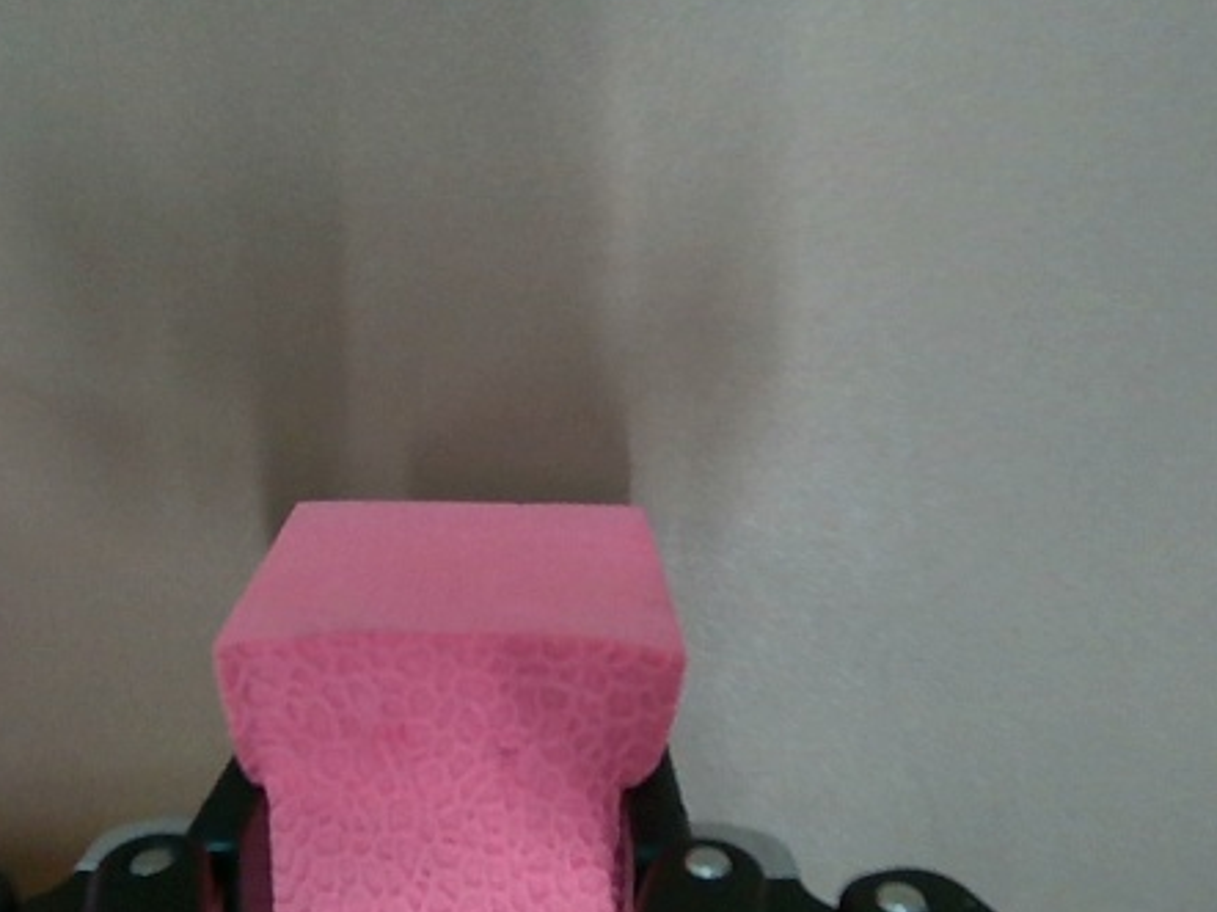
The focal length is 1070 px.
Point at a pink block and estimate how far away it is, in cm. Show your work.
Pixel: (450, 673)
Opposite edges: (260, 781), (637, 781)
Size in pixels = 637 − 260 = 377 px
True size ≈ 4.8 cm
Distance = focal length × true size / size in pixels = 1070 × 4.8 / 377 = 13.6 cm
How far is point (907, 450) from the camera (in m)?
0.188
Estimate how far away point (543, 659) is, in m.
0.127
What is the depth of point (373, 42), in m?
0.179
